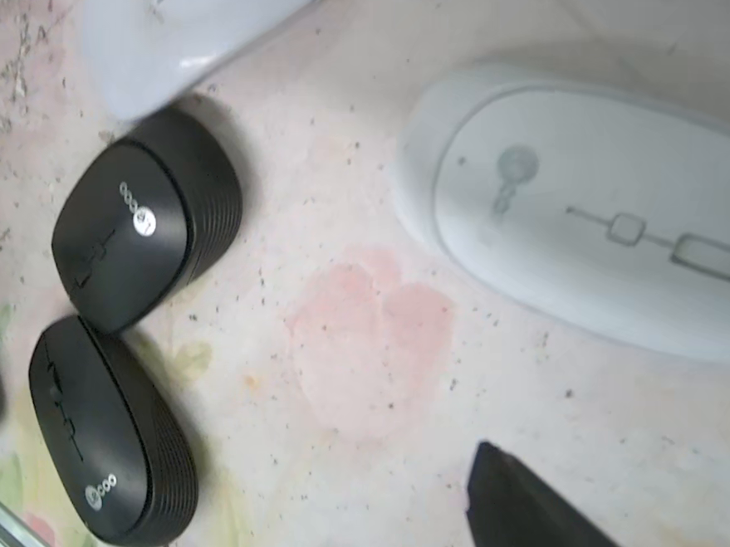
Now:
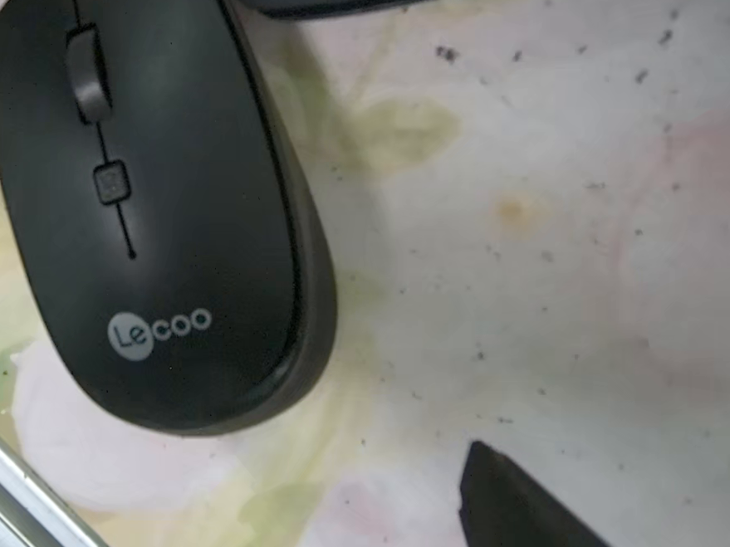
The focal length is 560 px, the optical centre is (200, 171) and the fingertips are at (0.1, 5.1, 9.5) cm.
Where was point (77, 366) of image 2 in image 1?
[85, 521]
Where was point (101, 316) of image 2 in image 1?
[82, 491]
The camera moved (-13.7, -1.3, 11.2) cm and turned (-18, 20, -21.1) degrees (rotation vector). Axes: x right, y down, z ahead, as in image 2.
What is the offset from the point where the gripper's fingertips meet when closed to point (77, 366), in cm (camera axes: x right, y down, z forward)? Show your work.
Same point in image 1: (85, 521)
Lens distortion: small
Corrected for the turn = (85, 521) rotated by (18, -20, 21.1) degrees = (-210, 250)
Shift in x = -210 - 77 = -287 px
Pixels from centre = -210 - 200 = -410 px
Depth = (focal length * move right - pixels from centre * move ahead) / shift = (560 * (-13.7) - (-410) * 11.2) / (-287) = (-7672 - (-4592)) / (-287) = -3080 / (-287) = 10.7 cm
Right of the camera: about -2.3 cm
Down from the camera: about 3.5 cm
Offset = (right, down, depth) - fingertips = (-2.3, 3.5, 10.7) - (0.1, 5.1, 9.5) = (-2.4, -1.6, 1.2) cm
Between the fingers? no
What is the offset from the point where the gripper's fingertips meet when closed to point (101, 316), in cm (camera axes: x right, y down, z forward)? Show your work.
Same point in image 1: (82, 491)
Lens distortion: small
Corrected for the turn = (82, 491) rotated by (18, -20, 21.1) degrees = (-206, 222)
Shift in x = -206 - 101 = -307 px
Pixels from centre = -206 - 200 = -406 px
Depth = (focal length * move right - pixels from centre * move ahead) / shift = (560 * (-13.7) - (-406) * 11.2) / (-307) = (-7672 - (-4547.2)) / (-307) = -3124.8 / (-307) = 10.2 cm
Right of the camera = (x - centre x) * depth / focal length = (101 - 200) * 10.2 / 560 = -1.8 cm
Down from the camera = (y - centre y) * depth / focal length = (316 - 171) * 10.2 / 560 = 2.6 cm
Offset = (right, down, depth) - fingertips = (-1.8, 2.6, 10.2) - (0.1, 5.1, 9.5) = (-1.9, -2.5, 0.7) cm
Between the fingers? no
